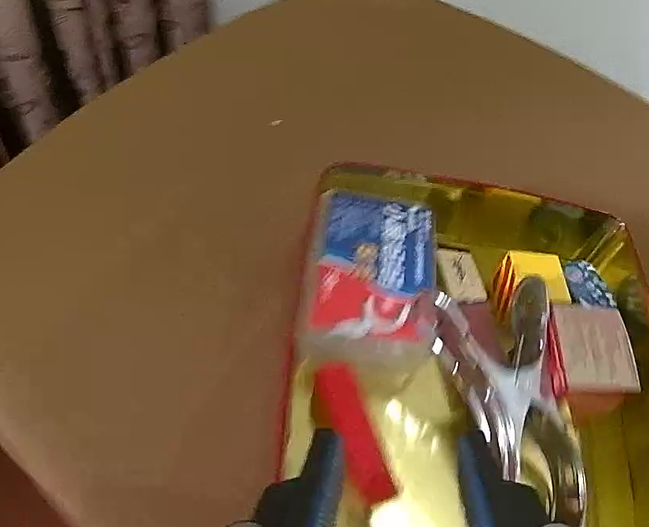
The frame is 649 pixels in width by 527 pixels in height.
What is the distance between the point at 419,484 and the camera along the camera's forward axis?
20.9cm

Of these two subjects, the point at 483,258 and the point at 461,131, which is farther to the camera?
the point at 461,131

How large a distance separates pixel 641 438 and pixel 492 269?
0.13 metres

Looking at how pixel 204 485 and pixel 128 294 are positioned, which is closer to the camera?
pixel 204 485

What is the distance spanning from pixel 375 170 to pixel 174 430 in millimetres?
176

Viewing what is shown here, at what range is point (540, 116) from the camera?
15.66 inches

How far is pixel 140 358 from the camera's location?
9.94 inches

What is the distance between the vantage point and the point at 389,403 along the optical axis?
0.23 metres

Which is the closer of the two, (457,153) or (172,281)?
(172,281)

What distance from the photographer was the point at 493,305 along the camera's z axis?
0.25m

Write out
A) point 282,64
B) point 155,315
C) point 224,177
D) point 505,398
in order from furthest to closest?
point 282,64, point 224,177, point 155,315, point 505,398

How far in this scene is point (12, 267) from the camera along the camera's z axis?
28.6 centimetres

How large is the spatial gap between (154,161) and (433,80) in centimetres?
25.2

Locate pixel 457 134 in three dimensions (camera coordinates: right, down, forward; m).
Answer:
(0.104, -0.105, 0.370)

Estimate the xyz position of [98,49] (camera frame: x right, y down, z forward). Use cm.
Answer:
(-39.3, -36.5, 70.7)

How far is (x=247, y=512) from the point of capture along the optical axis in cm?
20.7

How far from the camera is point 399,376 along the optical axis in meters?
0.23

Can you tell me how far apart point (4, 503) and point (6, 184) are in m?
0.69

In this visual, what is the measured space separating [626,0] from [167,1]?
0.71 metres

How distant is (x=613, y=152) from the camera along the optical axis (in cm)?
37.8

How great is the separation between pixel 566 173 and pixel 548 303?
18.2 centimetres

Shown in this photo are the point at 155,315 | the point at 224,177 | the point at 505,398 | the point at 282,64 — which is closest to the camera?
the point at 505,398

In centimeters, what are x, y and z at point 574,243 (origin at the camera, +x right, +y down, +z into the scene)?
(15.5, -1.5, 27.6)
